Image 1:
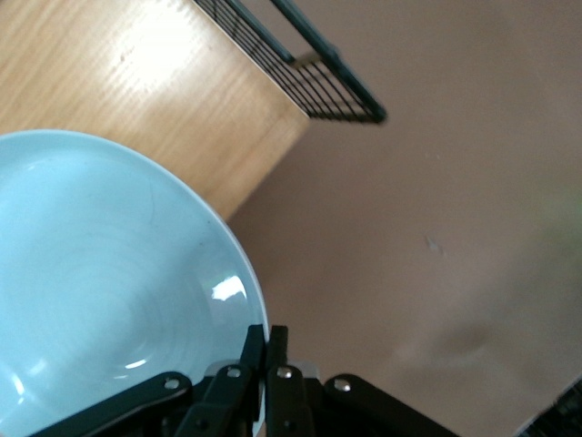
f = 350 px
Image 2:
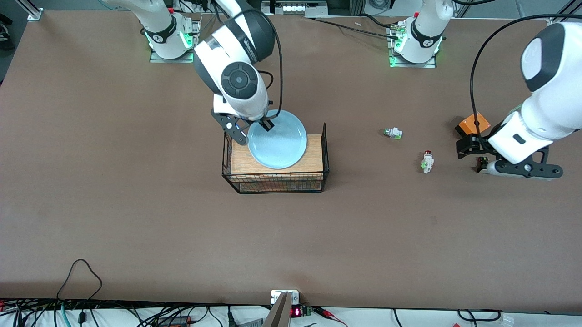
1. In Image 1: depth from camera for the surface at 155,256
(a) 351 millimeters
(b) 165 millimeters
b
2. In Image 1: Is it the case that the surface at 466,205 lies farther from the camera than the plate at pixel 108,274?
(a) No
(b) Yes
b
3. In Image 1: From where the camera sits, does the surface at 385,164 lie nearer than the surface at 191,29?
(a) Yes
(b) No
b
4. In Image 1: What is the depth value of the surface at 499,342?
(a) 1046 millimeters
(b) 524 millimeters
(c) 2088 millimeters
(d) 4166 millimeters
b
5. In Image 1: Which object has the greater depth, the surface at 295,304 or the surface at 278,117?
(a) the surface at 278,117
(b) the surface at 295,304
b
